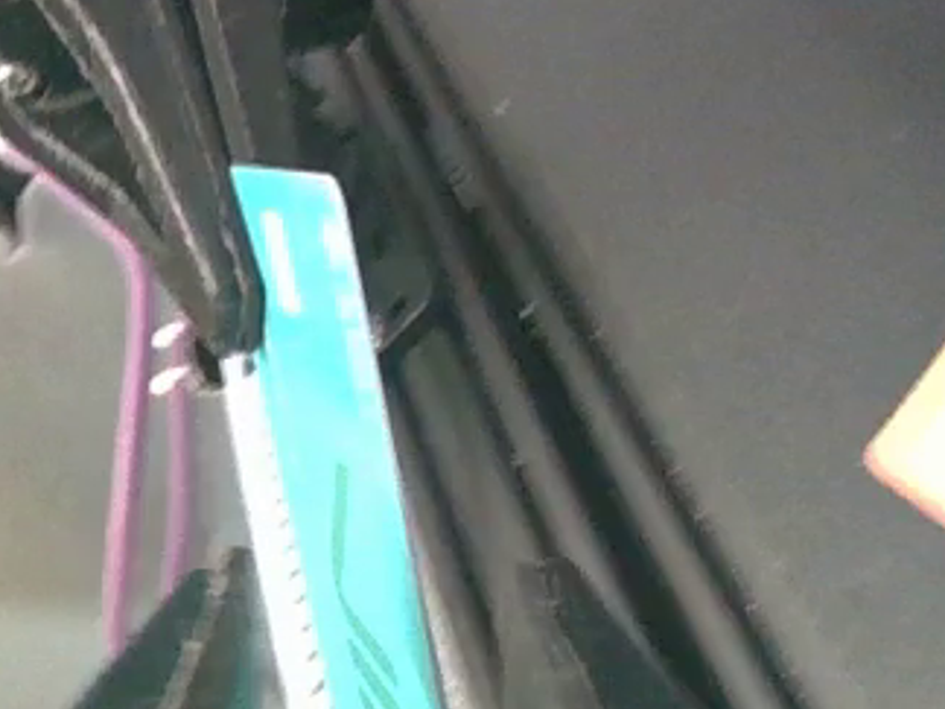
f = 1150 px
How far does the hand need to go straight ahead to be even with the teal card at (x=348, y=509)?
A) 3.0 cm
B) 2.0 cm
A

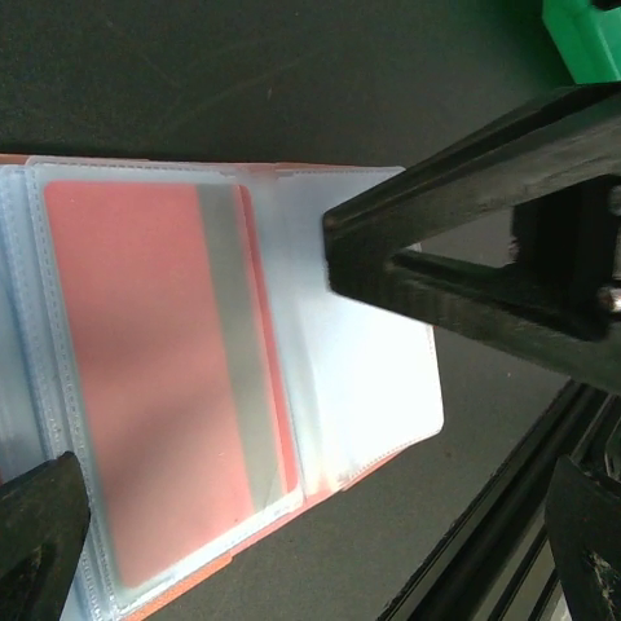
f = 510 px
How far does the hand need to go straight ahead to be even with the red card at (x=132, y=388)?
1.8 cm

